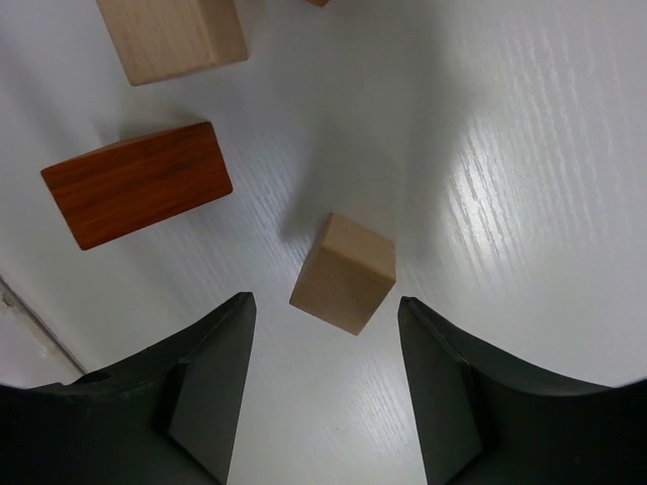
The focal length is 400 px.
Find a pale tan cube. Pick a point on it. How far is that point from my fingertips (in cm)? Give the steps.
Where the fingertips would meet: at (323, 305), depth: about 14.9 cm
Pale tan cube: at (345, 273), depth: about 14.0 cm
Forward = object depth - fingertip depth = 14.0 - 14.9 = -0.9 cm
Right of the fingertips: about 0.8 cm
Down from the fingertips: about -1.2 cm
Total distance = sqrt(forward^2 + right^2 + down^2) = sqrt((-0.9)^2 + 0.8^2 + (-1.2)^2) = 1.7 cm
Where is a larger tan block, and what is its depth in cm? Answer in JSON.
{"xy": [172, 35], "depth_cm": 11.0}
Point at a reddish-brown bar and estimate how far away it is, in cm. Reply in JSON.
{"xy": [136, 184], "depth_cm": 14.0}
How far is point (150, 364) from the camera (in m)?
0.082
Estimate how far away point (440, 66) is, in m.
0.131
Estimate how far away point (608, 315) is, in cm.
16.5
